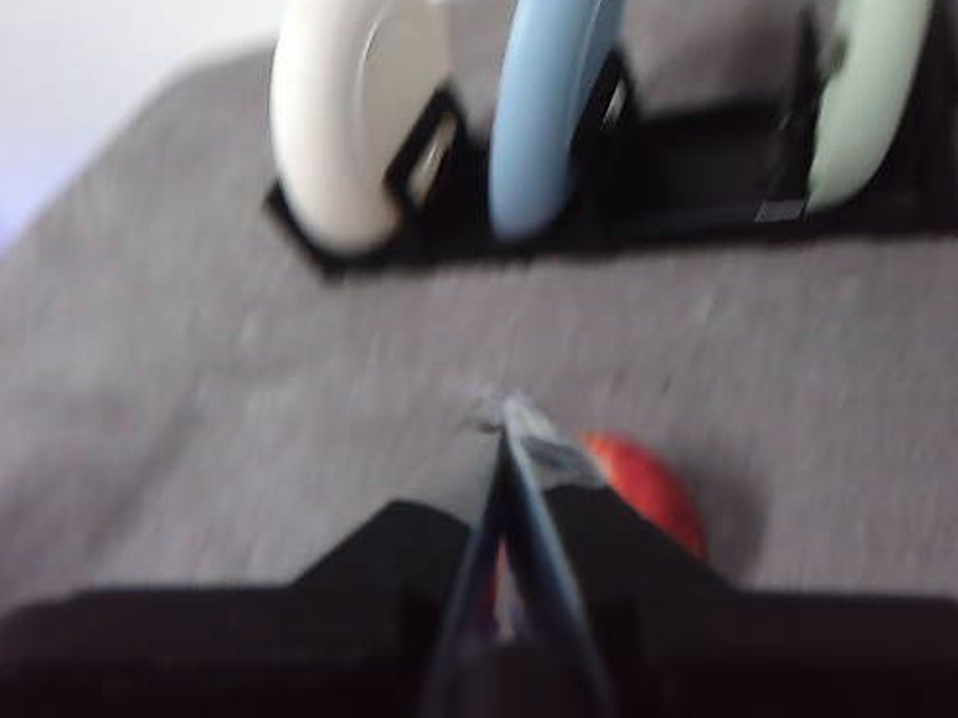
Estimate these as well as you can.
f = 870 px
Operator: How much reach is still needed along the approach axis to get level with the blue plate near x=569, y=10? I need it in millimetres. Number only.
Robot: 287
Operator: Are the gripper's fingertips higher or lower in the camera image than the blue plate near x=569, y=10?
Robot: lower
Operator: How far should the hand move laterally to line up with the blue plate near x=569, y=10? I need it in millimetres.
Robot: 30 right
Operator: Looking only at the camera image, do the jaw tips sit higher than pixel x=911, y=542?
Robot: yes
